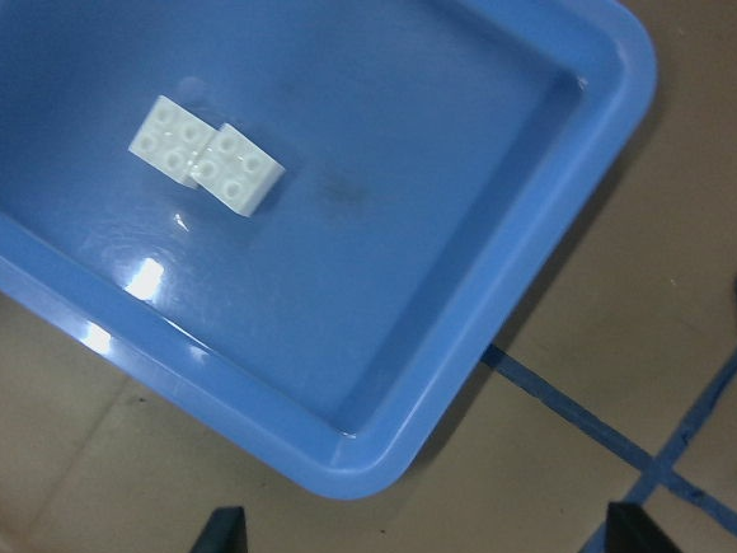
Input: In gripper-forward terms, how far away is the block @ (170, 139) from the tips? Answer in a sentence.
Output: The approach-axis offset between the TCP and the block @ (170, 139) is 14.6 cm.
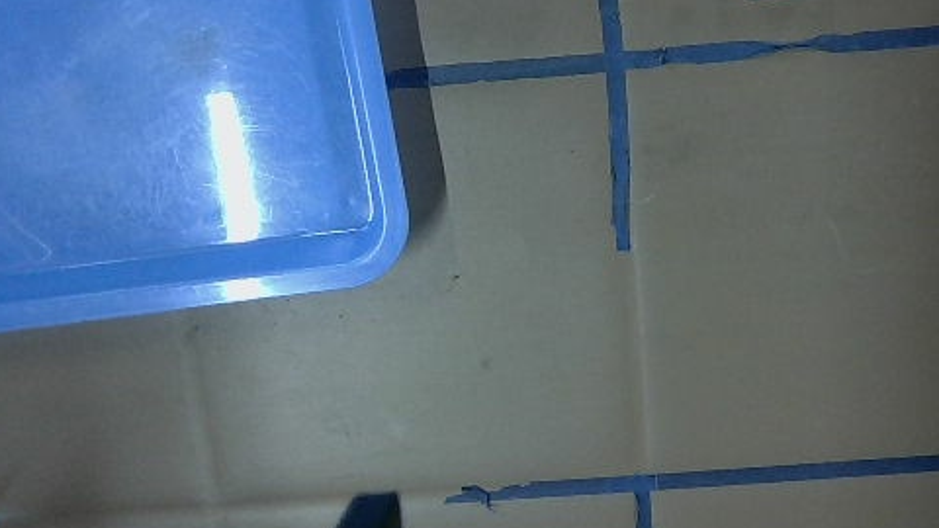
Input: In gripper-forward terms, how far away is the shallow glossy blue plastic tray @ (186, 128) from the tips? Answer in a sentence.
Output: The approach-axis offset between the TCP and the shallow glossy blue plastic tray @ (186, 128) is 32.6 cm.
